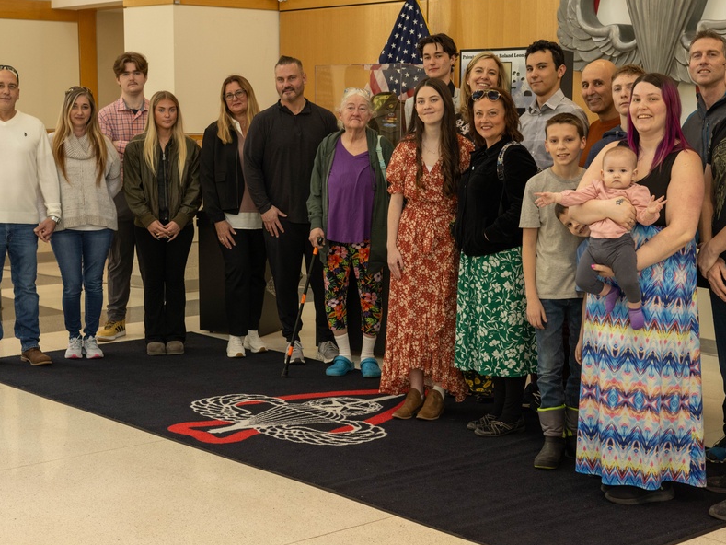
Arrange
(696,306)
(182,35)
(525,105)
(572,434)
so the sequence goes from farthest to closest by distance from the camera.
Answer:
(182,35) > (525,105) > (572,434) > (696,306)

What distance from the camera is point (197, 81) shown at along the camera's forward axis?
33.2 feet

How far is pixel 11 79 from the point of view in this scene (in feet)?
19.9

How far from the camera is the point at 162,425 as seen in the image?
499 cm

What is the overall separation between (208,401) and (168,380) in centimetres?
58

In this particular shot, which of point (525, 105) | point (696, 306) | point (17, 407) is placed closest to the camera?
point (696, 306)

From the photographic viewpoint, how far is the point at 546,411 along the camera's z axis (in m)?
4.37

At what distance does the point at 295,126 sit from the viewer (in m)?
6.32

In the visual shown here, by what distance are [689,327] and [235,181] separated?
11.5ft

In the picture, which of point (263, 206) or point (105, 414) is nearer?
point (105, 414)

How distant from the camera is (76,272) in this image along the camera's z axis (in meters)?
6.38

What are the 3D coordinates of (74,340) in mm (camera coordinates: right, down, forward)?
(-1794, 420, 6541)

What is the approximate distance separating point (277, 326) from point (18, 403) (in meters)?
2.41

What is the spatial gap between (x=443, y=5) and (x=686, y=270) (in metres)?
5.59

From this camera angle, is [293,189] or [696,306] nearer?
[696,306]

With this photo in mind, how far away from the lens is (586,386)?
3.91 meters

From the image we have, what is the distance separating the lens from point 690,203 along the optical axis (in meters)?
3.63

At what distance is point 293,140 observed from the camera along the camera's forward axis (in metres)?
6.29

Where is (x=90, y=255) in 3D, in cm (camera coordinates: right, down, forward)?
(-165, -10, 638)

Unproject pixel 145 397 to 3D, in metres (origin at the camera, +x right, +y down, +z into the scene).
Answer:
(-1.15, 0.66, 5.55)

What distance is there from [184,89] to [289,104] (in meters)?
3.95

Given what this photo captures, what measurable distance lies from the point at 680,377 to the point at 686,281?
0.35 m

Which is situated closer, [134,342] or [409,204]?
[409,204]
